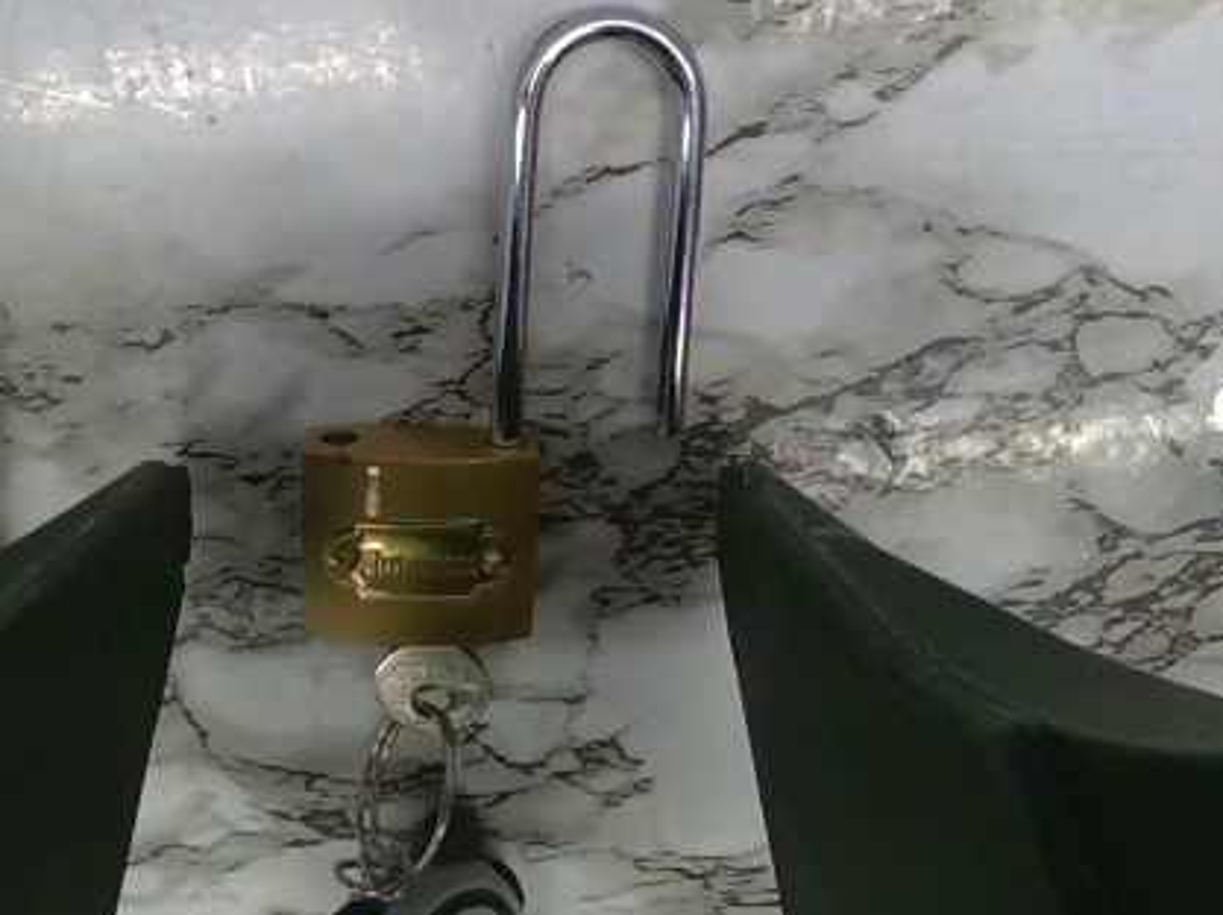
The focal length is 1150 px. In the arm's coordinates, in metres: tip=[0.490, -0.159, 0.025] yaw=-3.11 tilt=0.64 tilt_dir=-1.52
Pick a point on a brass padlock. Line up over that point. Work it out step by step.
Brass padlock: pixel (417, 508)
Going straight down, the gripper lands at: (451, 484)
Gap right in the picture: about -0.004 m
Gap up in the picture: about -0.001 m
Picture right, in the arm's axes = (cos(yaw), sin(yaw)) = (cos(-3.11), sin(-3.11)) = (-1.000, -0.032)
Picture up, in the arm's axes = (-sin(yaw), cos(yaw)) = (0.032, -1.000)
Move = gap right * picture right + gap up * picture up = -0.004 * (-1.000, -0.032) + (-0.001) * (0.032, -1.000) = (0.004, 0.001) m
Target = tip + move = (0.490, -0.159) + (0.004, 0.001) = (0.494, -0.158) m
Distance to move = sqrt(0.004^2 + 0.001^2) = 0.004 m
Lined up to begin with (within 0.02 m)? 0.004 < 0.02, so yes
